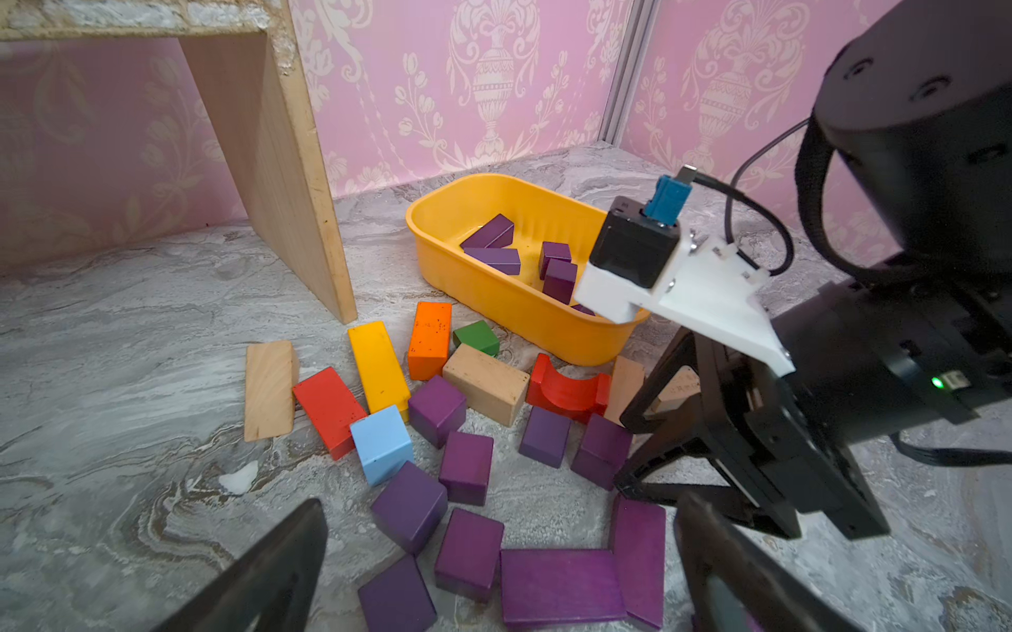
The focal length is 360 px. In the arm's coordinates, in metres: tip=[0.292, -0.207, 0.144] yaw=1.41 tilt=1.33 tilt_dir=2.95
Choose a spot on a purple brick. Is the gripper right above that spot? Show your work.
Purple brick: at (472, 541)
Going straight down, the gripper lands at: (473, 626)
Gap right in the image: about -0.003 m
Gap up in the image: about 0.028 m
Image right, in the arm's axes = (cos(yaw), sin(yaw)) = (cos(1.41), sin(1.41)) = (0.160, 0.987)
Image up, in the arm's axes = (-sin(yaw), cos(yaw)) = (-0.987, 0.160)
Move = gap right * image right + gap up * image up = -0.003 * (0.160, 0.987) + 0.028 * (-0.987, 0.160) = (-0.028, 0.002) m
Goal = tip + move = (0.292, -0.207) + (-0.028, 0.002) = (0.264, -0.205) m
Distance to move = sqrt((-0.028)^2 + 0.002^2) = 0.028 m
Lined up (within 0.02 m)? 0.028 >= 0.02, so no
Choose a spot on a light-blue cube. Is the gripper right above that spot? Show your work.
Light-blue cube: at (381, 437)
Going straight down, the gripper lands at: (473, 626)
Gap right in the image: about -0.063 m
Gap up in the image: about 0.079 m
Image right, in the arm's axes = (cos(yaw), sin(yaw)) = (cos(1.41), sin(1.41)) = (0.160, 0.987)
Image up, in the arm's axes = (-sin(yaw), cos(yaw)) = (-0.987, 0.160)
Move = gap right * image right + gap up * image up = -0.063 * (0.160, 0.987) + 0.079 * (-0.987, 0.160) = (-0.088, -0.050) m
Goal = tip + move = (0.292, -0.207) + (-0.088, -0.050) = (0.204, -0.257) m
Distance to move = sqrt((-0.088)^2 + (-0.050)^2) = 0.101 m
Lined up (within 0.02 m)? 0.101 >= 0.02, so no
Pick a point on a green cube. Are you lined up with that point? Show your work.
Green cube: at (476, 334)
Going straight down, the gripper lands at: (473, 626)
Gap right in the image: about -0.009 m
Gap up in the image: about 0.181 m
Image right, in the arm's axes = (cos(yaw), sin(yaw)) = (cos(1.41), sin(1.41)) = (0.160, 0.987)
Image up, in the arm's axes = (-sin(yaw), cos(yaw)) = (-0.987, 0.160)
Move = gap right * image right + gap up * image up = -0.009 * (0.160, 0.987) + 0.181 * (-0.987, 0.160) = (-0.180, 0.020) m
Goal = tip + move = (0.292, -0.207) + (-0.180, 0.020) = (0.112, -0.187) m
Distance to move = sqrt((-0.180)^2 + 0.020^2) = 0.181 m
Lined up (within 0.02 m)? 0.181 >= 0.02, so no
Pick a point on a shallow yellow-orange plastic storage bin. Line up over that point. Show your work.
Shallow yellow-orange plastic storage bin: at (585, 338)
Going straight down, the gripper lands at: (473, 626)
Gap right in the image: about 0.074 m
Gap up in the image: about 0.154 m
Image right, in the arm's axes = (cos(yaw), sin(yaw)) = (cos(1.41), sin(1.41)) = (0.160, 0.987)
Image up, in the arm's axes = (-sin(yaw), cos(yaw)) = (-0.987, 0.160)
Move = gap right * image right + gap up * image up = 0.074 * (0.160, 0.987) + 0.154 * (-0.987, 0.160) = (-0.140, 0.098) m
Goal = tip + move = (0.292, -0.207) + (-0.140, 0.098) = (0.152, -0.109) m
Distance to move = sqrt((-0.140)^2 + 0.098^2) = 0.171 m
Already lined up (within 0.02 m)? 0.171 >= 0.02, so no
